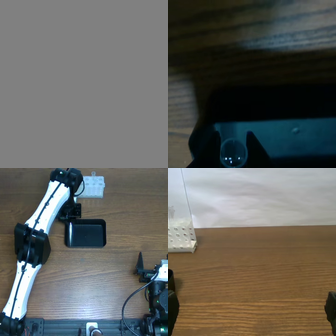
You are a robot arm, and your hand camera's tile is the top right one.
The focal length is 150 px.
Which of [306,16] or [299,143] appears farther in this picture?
[299,143]

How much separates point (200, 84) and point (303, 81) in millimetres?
82

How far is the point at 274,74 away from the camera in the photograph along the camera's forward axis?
0.119 metres

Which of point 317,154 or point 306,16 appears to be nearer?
point 306,16

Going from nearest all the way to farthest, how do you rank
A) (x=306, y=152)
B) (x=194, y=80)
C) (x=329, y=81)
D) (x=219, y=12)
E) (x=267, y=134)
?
(x=219, y=12)
(x=194, y=80)
(x=329, y=81)
(x=267, y=134)
(x=306, y=152)

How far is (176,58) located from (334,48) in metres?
0.112

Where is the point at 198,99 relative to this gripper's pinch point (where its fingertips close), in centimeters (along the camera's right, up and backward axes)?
(-3.2, 2.3, -2.5)

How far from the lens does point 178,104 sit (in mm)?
121

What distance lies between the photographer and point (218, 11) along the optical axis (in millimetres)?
88

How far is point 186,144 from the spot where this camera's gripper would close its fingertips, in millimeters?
84

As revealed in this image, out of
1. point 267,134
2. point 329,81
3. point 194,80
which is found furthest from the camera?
point 267,134

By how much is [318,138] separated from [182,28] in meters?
0.165

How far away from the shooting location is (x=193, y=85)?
113 mm

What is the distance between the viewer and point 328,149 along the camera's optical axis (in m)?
0.180

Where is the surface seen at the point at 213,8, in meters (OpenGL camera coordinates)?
(-0.022, 0.045, -0.087)

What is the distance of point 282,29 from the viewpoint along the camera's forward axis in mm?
101

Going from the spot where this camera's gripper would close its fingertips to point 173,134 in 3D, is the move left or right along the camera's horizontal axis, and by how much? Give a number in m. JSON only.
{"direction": "left", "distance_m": 0.065}

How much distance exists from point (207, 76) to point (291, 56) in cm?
6.3

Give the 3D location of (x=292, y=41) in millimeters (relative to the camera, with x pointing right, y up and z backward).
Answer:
(27, 29, -107)

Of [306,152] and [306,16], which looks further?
[306,152]

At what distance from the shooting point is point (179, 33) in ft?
0.297

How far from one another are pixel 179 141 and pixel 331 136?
0.156m

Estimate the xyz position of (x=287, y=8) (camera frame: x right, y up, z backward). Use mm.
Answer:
(21, 46, -95)

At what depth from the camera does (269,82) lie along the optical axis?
122mm

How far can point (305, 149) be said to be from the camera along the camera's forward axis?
17.7 centimetres

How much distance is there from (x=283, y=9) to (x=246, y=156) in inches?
3.36

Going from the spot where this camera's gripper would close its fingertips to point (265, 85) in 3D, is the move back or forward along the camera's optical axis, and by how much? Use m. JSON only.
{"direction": "forward", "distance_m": 0.027}
